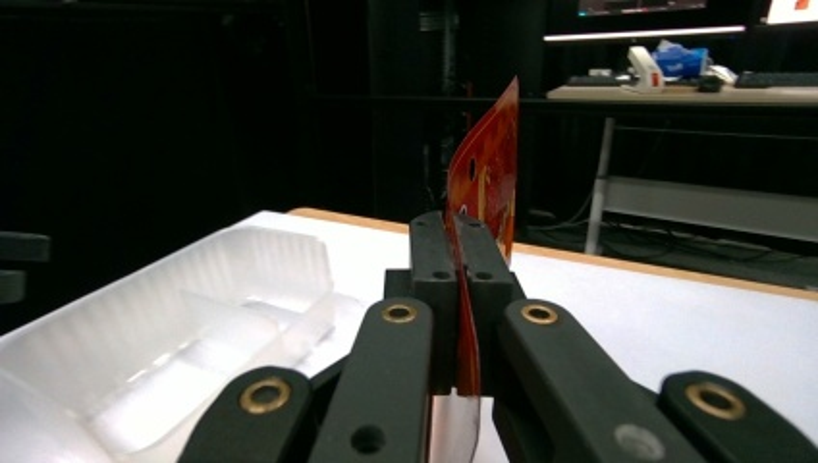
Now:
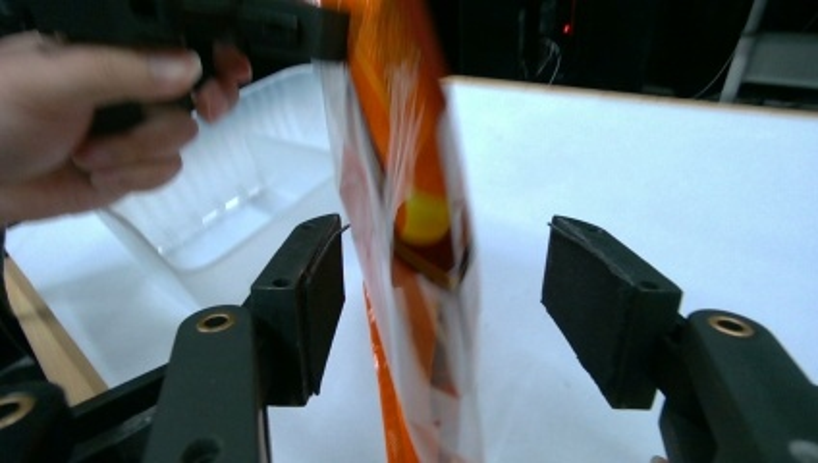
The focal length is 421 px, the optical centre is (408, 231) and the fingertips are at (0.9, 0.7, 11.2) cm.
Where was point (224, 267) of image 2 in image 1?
[169, 446]
